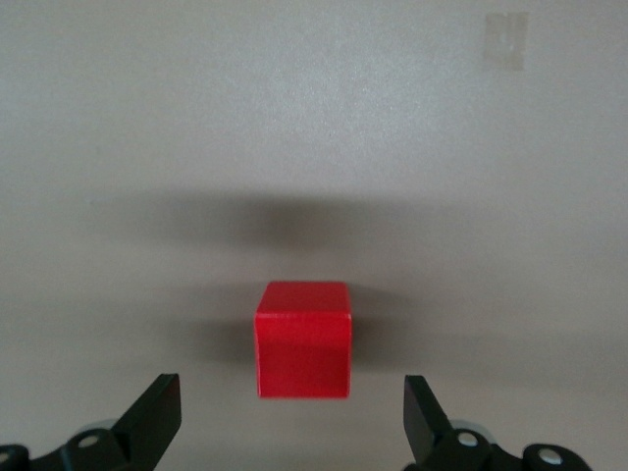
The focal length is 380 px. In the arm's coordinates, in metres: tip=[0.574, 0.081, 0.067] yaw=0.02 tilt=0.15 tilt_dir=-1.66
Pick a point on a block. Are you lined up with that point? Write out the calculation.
Block: pixel (303, 339)
Spot straight below the gripper: (297, 349)
Offset right in the picture ≈ 0.003 m
Offset up in the picture ≈ 0.006 m
Picture right, in the arm's axes = (cos(yaw), sin(yaw)) = (cos(0.02), sin(0.02)) = (1.000, 0.020)
Picture up, in the arm's axes = (-sin(yaw), cos(yaw)) = (-0.020, 1.000)
Move = offset right · picture right + offset up · picture up = 0.003 · (1.000, 0.020) + 0.006 · (-0.020, 1.000) = (0.003, 0.006) m
Target = tip + move = (0.574, 0.081) + (0.003, 0.006) = (0.577, 0.087) m
Distance to move = √(0.003² + 0.006²) = 0.007 m
Lined up (within 0.02 m)? 0.007 < 0.02, so yes
